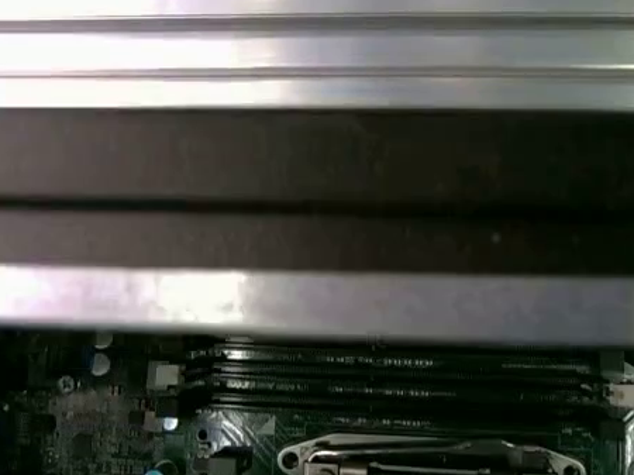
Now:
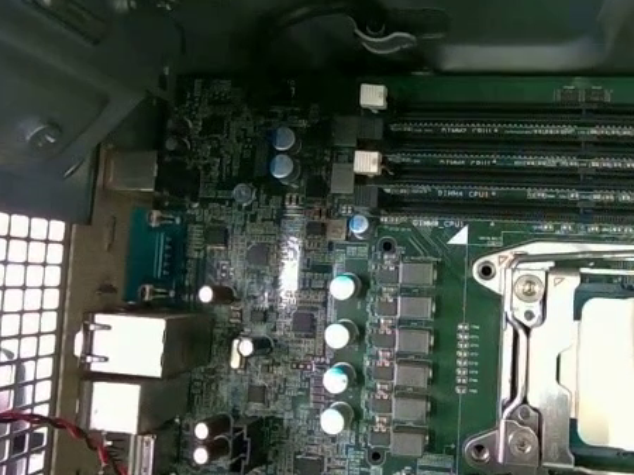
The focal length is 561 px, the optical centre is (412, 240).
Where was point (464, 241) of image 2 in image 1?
[271, 431]
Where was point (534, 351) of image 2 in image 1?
out of view
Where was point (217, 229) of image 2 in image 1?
[43, 417]
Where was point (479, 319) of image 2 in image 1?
out of view
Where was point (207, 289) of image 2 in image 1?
out of view
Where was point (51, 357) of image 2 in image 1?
out of view
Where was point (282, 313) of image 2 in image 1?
out of view
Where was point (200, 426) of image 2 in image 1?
out of view
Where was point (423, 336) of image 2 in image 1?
out of view
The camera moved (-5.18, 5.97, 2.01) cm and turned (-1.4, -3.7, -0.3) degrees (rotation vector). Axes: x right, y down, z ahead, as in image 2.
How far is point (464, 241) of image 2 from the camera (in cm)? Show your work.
Same point in image 1: (271, 431)
Lens distortion: small
With the camera's turn undone = (271, 431) rotated by (1.4, 3.7, 0.3) degrees = (309, 413)
Shift in y = 413 − 241 = 172 px
Pixels from centre = 413 − 240 = 173 px
Depth = (focal length × move down − pixels from centre × move ahead) / shift = (561 × 5.97 − 173 × 2.01) / 172 = (3349.17 − 347.73) / 172 = 3001.44 / 172 = 17.5 cm
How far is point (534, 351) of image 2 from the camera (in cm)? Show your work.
Same point in image 1: out of view, so can't triangulate
Estimated depth ≈ 16.5 cm
